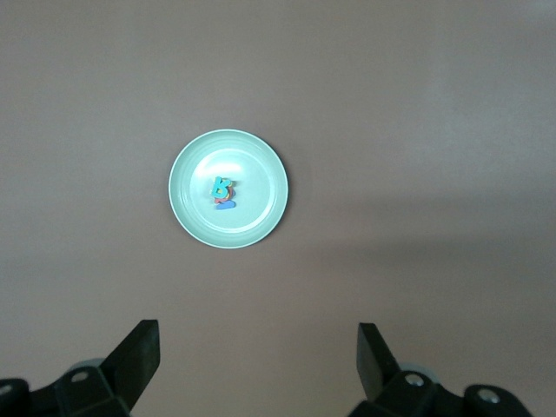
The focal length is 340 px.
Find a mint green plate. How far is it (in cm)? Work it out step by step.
Pixel: (230, 154)
Edges: (186, 146), (270, 231)
Size in the image = √((270 − 186)² + (231 − 146)²) = 120 px
Real size ≈ 20.0 cm
Depth = focal length × real size ÷ size in the image = 340 × 20.0 ÷ 120 = 56.7 cm
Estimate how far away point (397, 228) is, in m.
0.59
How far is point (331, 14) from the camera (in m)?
0.55
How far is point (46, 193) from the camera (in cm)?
59.0
